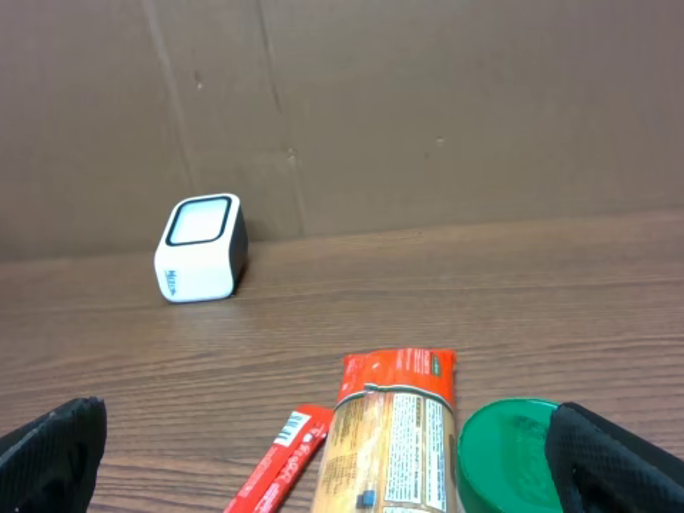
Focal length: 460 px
### Distance, pixel <205, 240> to pixel <679, 107>?
a) 1795 mm b) 987 mm c) 543 mm d) 3264 mm
c

### Distance, pixel <526, 358> to pixel <395, 164>?
a) 437 mm b) 623 mm c) 214 mm d) 306 mm
d

### Distance, pixel <613, 141> to pixel <356, 201>?
a) 623 mm b) 310 mm
b

